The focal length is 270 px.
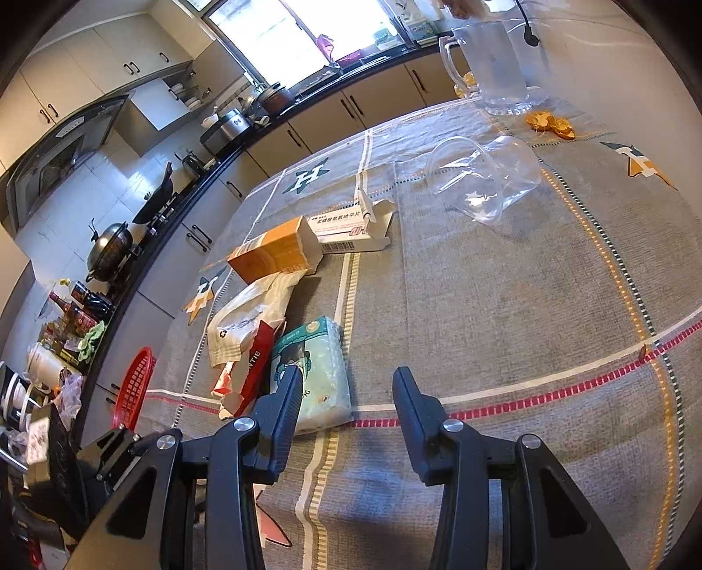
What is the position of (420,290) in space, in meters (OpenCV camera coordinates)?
(0.052, -0.008, 0.185)

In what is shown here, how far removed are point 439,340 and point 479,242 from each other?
0.277ft

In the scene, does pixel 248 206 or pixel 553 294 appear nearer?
pixel 553 294

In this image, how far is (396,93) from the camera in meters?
1.07

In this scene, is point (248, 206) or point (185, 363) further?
point (248, 206)

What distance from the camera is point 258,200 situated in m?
0.52

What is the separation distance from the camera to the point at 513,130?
23.5 centimetres

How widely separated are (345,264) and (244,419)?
0.18 meters

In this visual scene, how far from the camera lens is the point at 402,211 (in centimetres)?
24.6

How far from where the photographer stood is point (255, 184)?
4.916ft

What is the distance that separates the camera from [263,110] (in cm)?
153.8

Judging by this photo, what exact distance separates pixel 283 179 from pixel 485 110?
0.41 m

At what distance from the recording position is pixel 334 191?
35.0 centimetres

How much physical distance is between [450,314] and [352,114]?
58.25 inches

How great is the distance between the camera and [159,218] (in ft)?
3.40

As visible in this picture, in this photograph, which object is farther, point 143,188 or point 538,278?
point 143,188

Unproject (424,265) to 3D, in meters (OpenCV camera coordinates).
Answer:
(0.059, -0.028, 0.196)

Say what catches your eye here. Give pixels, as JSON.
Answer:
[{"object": "clear plastic cup", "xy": [483, 179]}]
